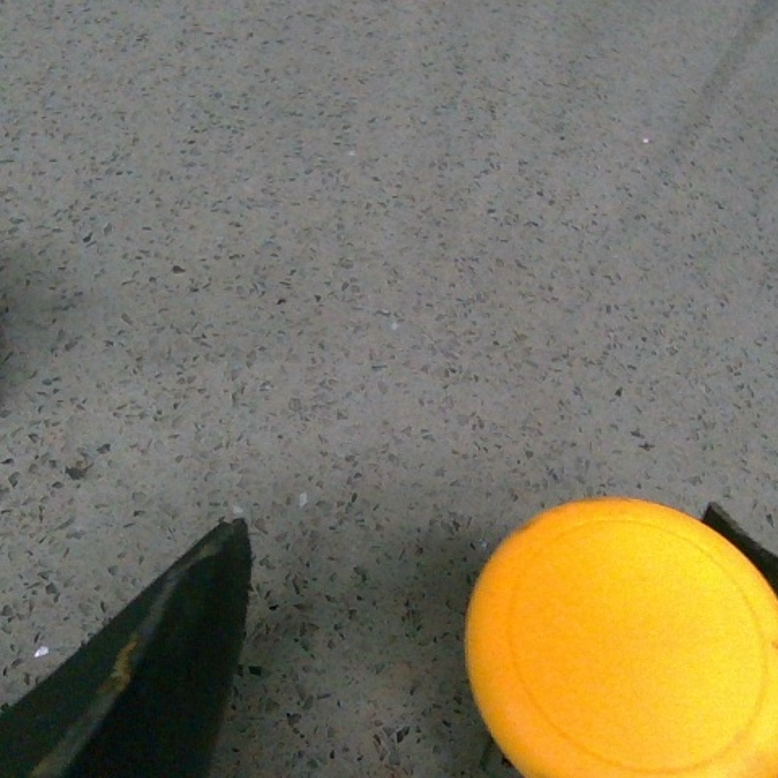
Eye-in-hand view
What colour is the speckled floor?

Grey

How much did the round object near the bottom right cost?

I can't tell its price from the photo.

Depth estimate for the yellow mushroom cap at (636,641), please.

0.071 m

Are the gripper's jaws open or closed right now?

Open

